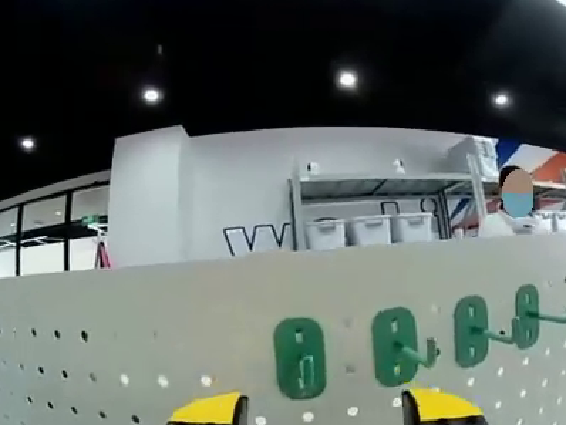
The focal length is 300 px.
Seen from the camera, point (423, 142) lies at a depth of 290.4 centimeters.
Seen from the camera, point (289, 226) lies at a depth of 262.0 centimeters.
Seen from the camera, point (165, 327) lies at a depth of 14.2 centimeters.
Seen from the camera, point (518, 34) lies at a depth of 169.9 centimeters.
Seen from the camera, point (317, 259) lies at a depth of 15.0 centimeters.
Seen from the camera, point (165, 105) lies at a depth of 274.1 centimeters.
